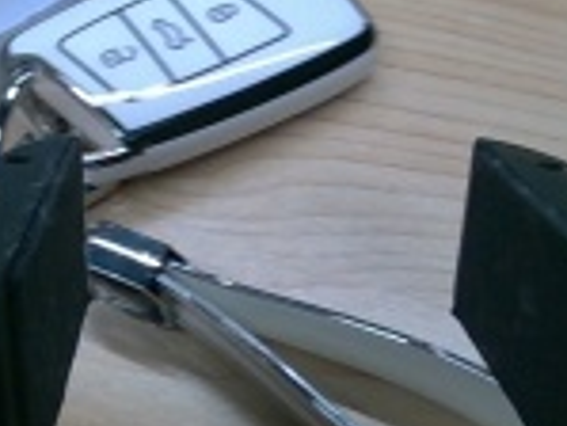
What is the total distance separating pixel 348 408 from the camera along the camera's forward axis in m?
0.135

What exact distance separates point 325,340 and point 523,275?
41mm

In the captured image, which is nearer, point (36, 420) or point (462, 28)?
point (36, 420)

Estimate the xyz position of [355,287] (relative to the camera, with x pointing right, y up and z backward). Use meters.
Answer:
(0.012, -0.013, -0.146)

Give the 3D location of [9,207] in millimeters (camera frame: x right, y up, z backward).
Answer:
(-28, 1, -83)

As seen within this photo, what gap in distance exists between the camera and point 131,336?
0.140 meters

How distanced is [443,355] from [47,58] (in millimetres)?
86

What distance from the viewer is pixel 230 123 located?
0.494 ft

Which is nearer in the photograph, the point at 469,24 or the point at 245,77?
the point at 245,77

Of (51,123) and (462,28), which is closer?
(51,123)

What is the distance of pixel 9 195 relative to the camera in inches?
3.38

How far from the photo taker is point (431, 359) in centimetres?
12.4

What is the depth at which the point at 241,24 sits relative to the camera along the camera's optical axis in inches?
6.07

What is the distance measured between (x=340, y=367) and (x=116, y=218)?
0.160 feet

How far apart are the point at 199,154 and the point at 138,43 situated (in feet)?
0.077

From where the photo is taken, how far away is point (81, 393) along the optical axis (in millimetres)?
135

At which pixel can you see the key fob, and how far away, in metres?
(211, 43), 0.152 metres

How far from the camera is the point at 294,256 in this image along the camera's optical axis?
0.148 meters
